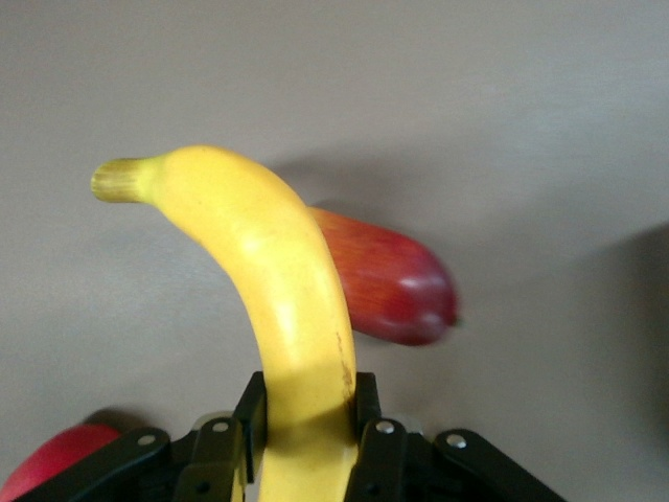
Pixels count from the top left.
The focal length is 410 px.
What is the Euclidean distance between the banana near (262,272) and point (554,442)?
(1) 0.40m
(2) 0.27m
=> 2
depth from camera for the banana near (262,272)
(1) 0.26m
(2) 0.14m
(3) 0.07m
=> 2
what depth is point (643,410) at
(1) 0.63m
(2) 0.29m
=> 2
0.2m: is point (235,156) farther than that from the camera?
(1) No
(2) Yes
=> 1
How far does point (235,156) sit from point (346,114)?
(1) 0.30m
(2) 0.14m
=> 2
